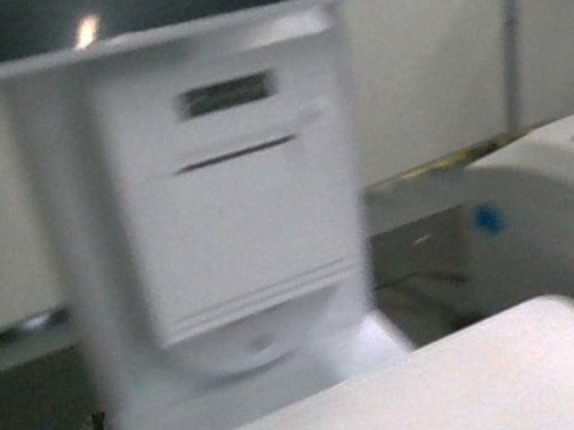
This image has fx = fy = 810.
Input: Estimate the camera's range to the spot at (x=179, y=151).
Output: 403 millimeters.
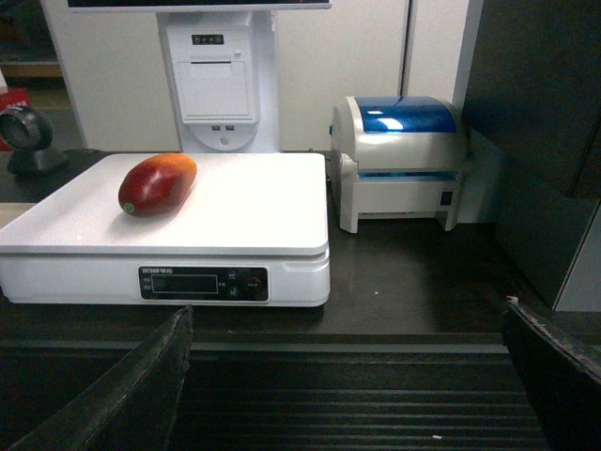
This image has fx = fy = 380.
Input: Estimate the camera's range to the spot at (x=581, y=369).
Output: 74 millimeters.
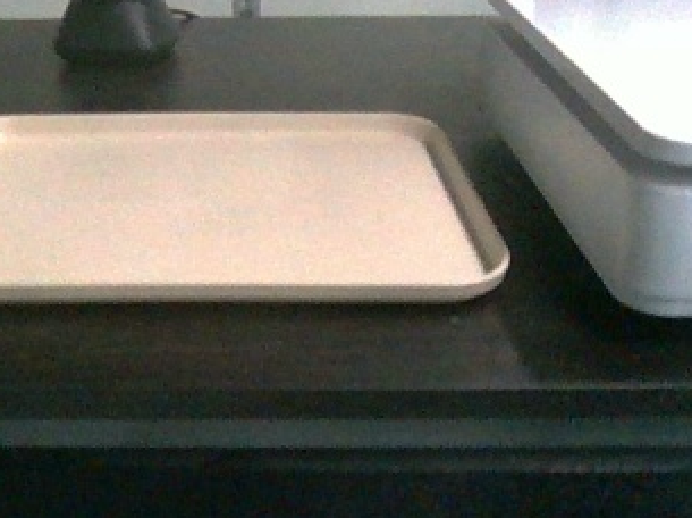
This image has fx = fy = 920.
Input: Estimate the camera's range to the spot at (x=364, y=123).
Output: 586 millimeters.
